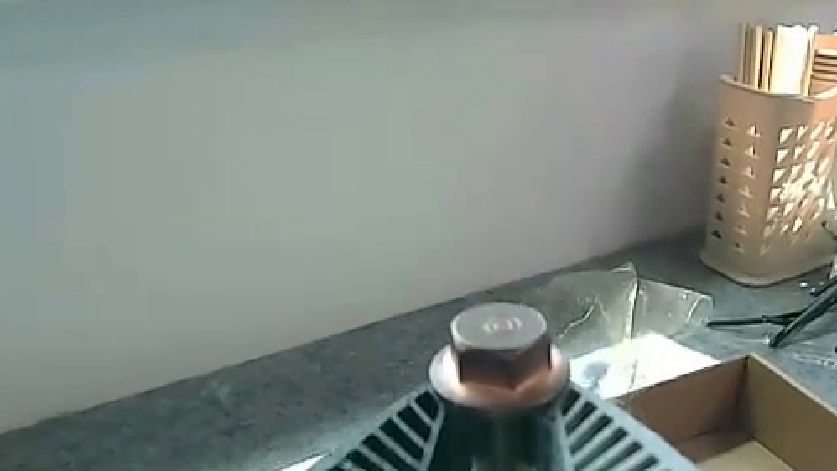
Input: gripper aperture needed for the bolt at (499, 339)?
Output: About 1.5 centimeters, judging by the image.
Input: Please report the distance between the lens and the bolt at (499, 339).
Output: 11.1 centimeters from the camera.
